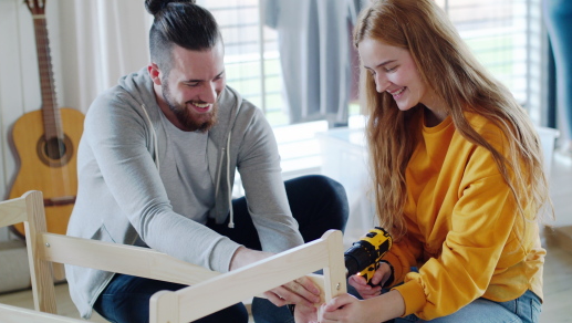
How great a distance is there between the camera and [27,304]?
223cm

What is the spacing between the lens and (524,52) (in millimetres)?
3745

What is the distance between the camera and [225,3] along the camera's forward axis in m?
2.62

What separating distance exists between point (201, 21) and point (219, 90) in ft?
0.51

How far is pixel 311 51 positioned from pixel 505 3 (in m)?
1.31

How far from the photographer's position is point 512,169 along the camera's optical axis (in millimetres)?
1213

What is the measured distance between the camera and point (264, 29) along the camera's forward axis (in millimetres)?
2686

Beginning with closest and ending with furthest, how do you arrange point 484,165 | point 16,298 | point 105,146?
1. point 484,165
2. point 105,146
3. point 16,298

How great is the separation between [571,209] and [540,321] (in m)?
1.06

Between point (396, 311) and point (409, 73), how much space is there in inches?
16.7

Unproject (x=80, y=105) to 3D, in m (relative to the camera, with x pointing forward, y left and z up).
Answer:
(2.51, 0.72, 0.20)

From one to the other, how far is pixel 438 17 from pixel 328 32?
135 centimetres

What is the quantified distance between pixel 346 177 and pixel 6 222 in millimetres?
1363

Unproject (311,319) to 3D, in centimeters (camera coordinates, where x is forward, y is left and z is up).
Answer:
(125, -4, -28)

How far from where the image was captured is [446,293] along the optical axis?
1.19m

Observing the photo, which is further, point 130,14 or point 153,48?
point 130,14

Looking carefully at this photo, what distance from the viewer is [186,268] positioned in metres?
1.25

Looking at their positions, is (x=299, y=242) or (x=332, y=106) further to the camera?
(x=332, y=106)

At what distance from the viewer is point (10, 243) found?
2451 mm

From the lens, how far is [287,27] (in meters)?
2.62

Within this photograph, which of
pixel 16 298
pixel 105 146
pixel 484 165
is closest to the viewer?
pixel 484 165

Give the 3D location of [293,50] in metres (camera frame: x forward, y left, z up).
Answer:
(2.64, -0.03, 0.41)

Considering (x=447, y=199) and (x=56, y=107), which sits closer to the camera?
(x=447, y=199)
